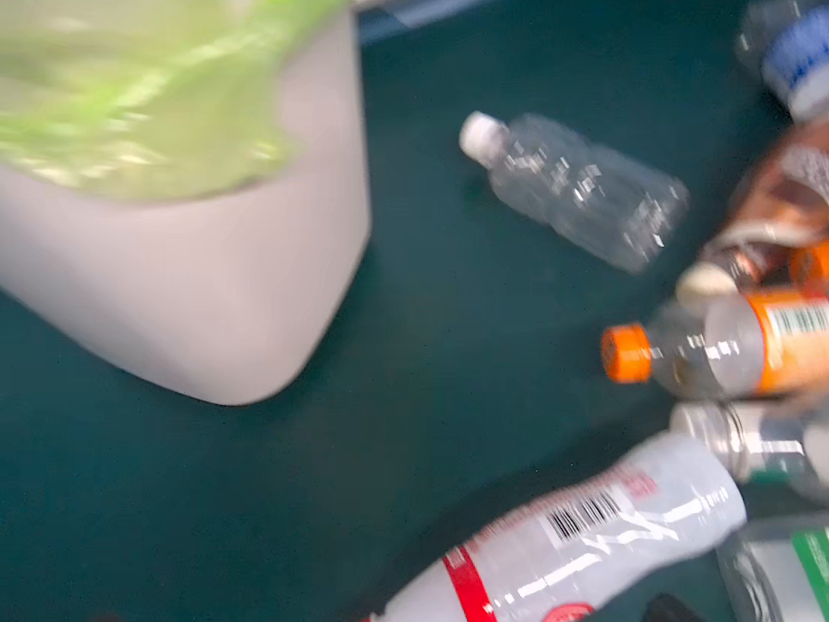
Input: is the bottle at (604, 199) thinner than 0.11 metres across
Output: yes
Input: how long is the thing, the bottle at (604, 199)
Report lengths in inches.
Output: 6.5 inches
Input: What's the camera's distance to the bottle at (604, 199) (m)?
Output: 0.340 metres
